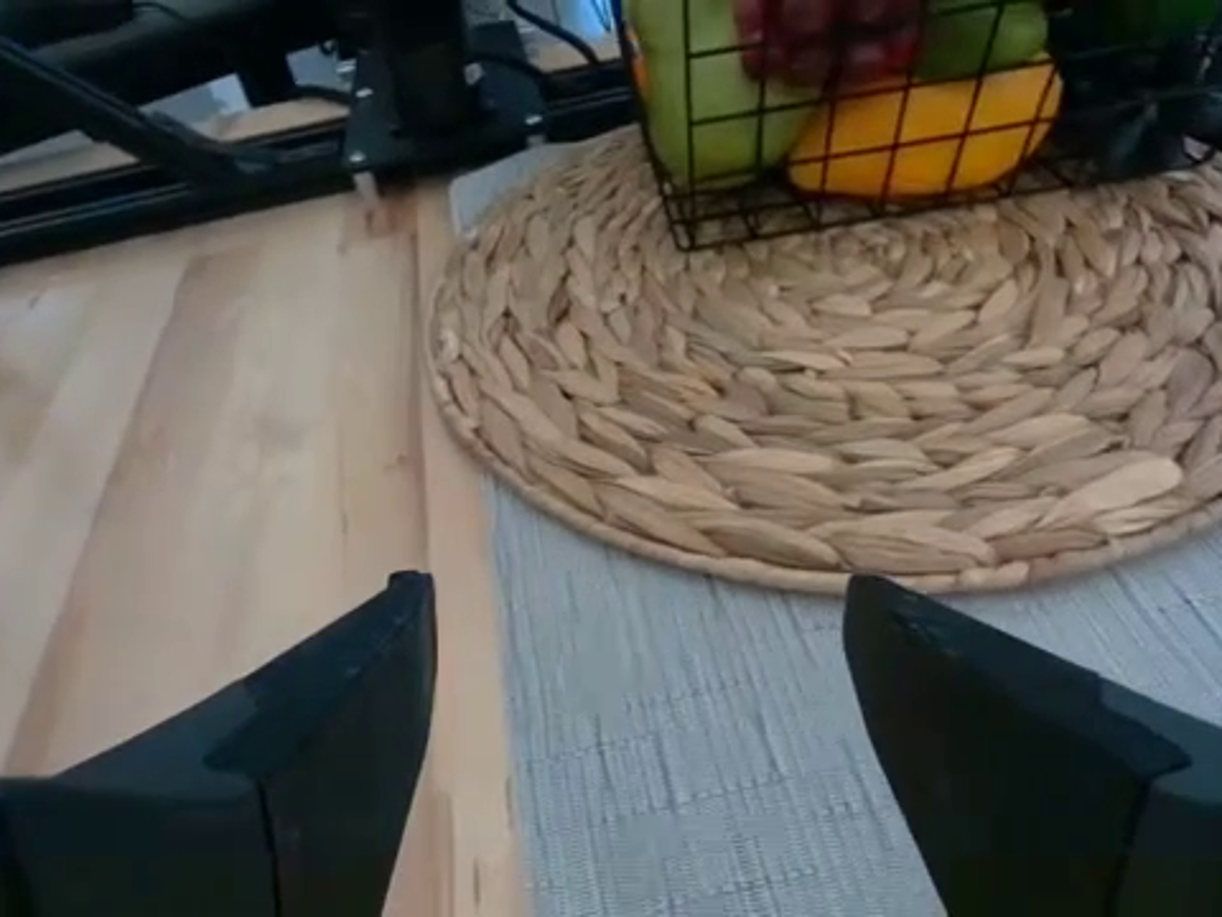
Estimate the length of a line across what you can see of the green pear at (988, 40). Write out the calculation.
Physical span ≈ 4.7 cm
Endpoints: (922, 40), (1045, 40)
Span in pixels = 1045 - 922 = 123 px
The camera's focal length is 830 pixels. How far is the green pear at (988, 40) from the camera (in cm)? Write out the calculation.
Depth = focal length · physical span / span in pixels = 830 · 4.7 / 123 = 31.7 cm
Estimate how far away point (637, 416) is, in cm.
31.1
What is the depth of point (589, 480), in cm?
29.2
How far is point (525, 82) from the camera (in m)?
0.52
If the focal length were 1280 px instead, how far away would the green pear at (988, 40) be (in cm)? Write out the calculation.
Depth = focal length · physical span / span in pixels = 1280 · 4.7 / 123 = 48.9 cm
